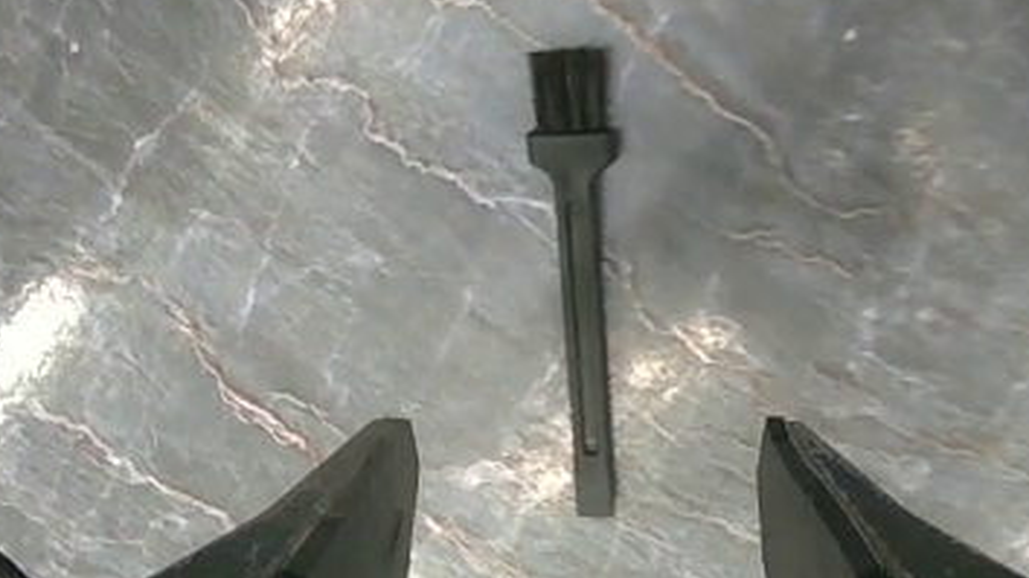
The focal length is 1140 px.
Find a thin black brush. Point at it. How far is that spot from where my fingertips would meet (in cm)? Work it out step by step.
Where the fingertips would meet: pixel (587, 446), depth ≈ 14.9 cm
Thin black brush: pixel (571, 140), depth ≈ 17.1 cm
Ahead = object depth − fingertip depth = 17.1 − 14.9 = 2.2 cm
Right of the fingertips ≈ -0.3 cm
Down from the fingertips ≈ -4.3 cm
Straight-line distance = √(ahead² + right² + down²) = √(2.2² + (-0.3)² + (-4.3)²) = 4.8 cm
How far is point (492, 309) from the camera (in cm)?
18.7
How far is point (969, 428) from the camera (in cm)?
18.4
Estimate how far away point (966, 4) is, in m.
0.160
